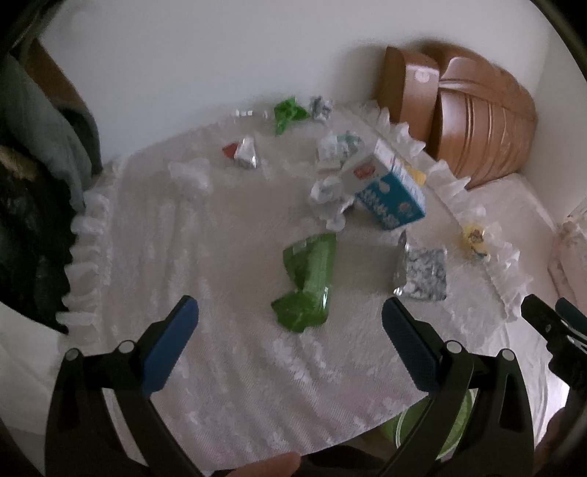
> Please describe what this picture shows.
The picture shows a wide-angle view of a pale, frilled cloth surface scattered with wrappers, plastic and a small box, with the black jaws of a gripper in the foreground.
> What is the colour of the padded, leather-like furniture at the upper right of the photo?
The padded furniture is brown.
> I want to know how far the silver foil bag at column 421, row 267 is from the camera. Give it in metres. Digits only.
0.261
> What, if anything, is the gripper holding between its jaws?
Nothing; its jaws are open.
> From the camera's point of view, is the spot at column 228, row 367 more than 0.08 metres away? True or false?
true
> Let me know the depth of the red-silver wrapper at column 243, row 152. Give it in metres. Digits only.
0.344
> Estimate, in the real 3D scene, the distance from the red-silver wrapper at column 243, row 152 to the spot at column 228, row 367. Give it in metres. Digits only.
0.309
